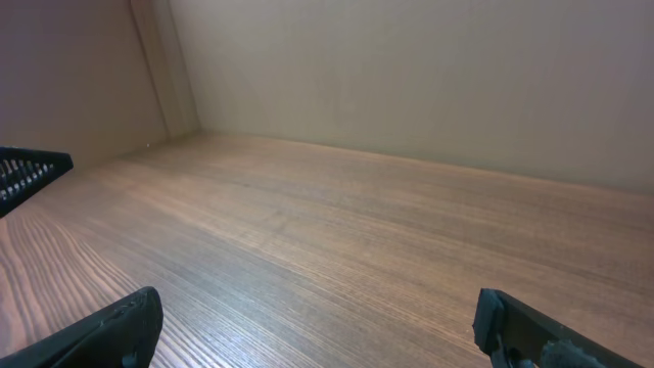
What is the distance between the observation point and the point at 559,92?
0.499 meters

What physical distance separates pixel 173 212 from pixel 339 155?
35.6 cm

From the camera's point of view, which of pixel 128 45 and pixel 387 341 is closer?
pixel 387 341

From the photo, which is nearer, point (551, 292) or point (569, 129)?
point (551, 292)

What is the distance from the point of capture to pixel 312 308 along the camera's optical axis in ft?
1.149

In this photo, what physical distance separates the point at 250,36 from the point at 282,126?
0.232m

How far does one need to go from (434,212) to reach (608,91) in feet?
0.971

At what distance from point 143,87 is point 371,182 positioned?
74.5 centimetres

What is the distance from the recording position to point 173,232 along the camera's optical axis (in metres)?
0.518

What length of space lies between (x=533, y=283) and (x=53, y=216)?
2.542ft

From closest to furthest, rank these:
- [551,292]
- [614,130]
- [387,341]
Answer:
1. [387,341]
2. [551,292]
3. [614,130]

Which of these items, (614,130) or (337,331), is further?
(614,130)

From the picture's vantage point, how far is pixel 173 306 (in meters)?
0.373

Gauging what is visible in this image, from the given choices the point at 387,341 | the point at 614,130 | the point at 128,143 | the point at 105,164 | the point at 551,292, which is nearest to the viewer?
the point at 387,341

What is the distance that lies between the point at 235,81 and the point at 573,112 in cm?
77.2

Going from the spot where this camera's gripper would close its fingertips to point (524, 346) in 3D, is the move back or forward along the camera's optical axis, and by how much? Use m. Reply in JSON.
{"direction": "back", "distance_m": 0.020}

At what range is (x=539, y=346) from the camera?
0.070 metres

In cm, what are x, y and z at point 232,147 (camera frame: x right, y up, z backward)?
(-24.0, 9.3, -87.1)

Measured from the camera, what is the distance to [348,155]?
2.400 ft

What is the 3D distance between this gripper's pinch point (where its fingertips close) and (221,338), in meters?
0.278

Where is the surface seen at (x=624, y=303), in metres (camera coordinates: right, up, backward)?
(0.289, -0.115, -0.315)

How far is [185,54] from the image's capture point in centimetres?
99.9

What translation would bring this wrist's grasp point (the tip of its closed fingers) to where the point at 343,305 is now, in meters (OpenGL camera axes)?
(0.021, -0.094, -0.254)

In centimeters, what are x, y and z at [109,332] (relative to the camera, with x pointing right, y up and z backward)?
(-4.7, -3.3, -7.1)

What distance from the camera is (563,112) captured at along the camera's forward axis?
1.661 ft

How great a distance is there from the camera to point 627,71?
0.445 m

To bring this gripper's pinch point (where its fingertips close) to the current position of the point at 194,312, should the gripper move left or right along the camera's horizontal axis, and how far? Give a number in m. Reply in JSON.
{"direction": "left", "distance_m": 0.141}
